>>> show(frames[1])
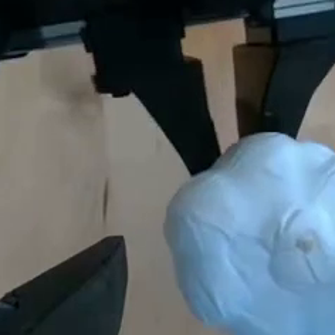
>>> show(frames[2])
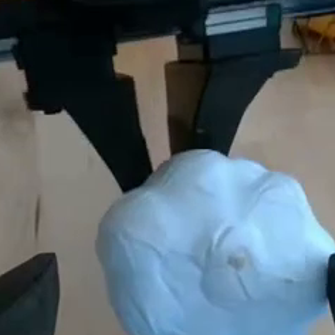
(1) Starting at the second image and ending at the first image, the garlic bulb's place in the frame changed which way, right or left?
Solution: right
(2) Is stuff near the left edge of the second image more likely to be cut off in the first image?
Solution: no
